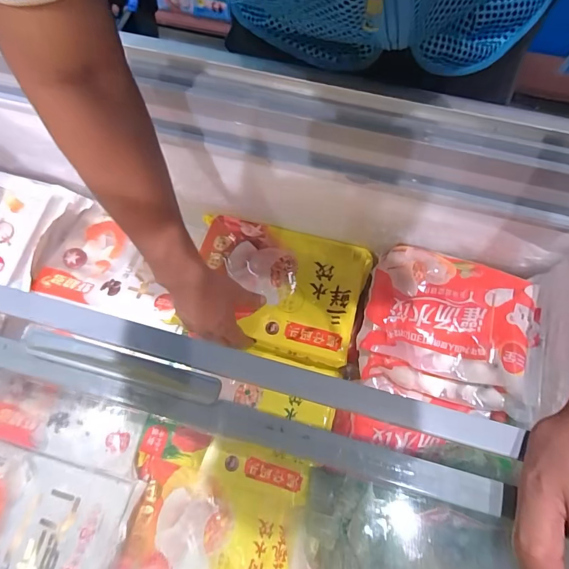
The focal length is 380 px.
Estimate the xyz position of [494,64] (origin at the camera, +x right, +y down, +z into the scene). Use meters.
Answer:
(0.248, -0.259, 0.448)

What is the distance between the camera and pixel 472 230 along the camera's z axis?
20.45 inches

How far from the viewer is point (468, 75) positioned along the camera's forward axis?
1.492 feet

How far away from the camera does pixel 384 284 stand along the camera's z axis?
0.552 meters

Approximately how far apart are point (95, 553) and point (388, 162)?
62.5 centimetres

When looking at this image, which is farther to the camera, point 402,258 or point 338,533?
point 402,258

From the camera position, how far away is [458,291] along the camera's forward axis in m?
0.538

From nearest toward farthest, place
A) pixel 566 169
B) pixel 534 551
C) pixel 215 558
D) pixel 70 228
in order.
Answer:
pixel 534 551 → pixel 566 169 → pixel 215 558 → pixel 70 228

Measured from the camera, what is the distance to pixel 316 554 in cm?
52.0

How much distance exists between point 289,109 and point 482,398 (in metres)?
0.457

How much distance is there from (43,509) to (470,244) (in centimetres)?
69.3

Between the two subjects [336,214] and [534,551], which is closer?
[534,551]

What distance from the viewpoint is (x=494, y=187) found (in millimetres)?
452

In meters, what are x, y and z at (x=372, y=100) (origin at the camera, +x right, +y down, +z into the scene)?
(0.099, -0.206, 0.425)

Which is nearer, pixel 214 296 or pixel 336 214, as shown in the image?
pixel 214 296

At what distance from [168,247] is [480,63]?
413 mm

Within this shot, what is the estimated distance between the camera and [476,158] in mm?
434

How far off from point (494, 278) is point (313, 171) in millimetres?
293

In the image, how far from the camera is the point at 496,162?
43.2cm

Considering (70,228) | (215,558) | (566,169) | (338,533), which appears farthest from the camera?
(70,228)

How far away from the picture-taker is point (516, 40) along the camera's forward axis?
0.433m

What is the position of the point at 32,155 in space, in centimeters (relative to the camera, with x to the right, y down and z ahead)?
(-43.5, -22.3, 65.7)

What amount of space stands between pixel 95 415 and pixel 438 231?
23.10 inches
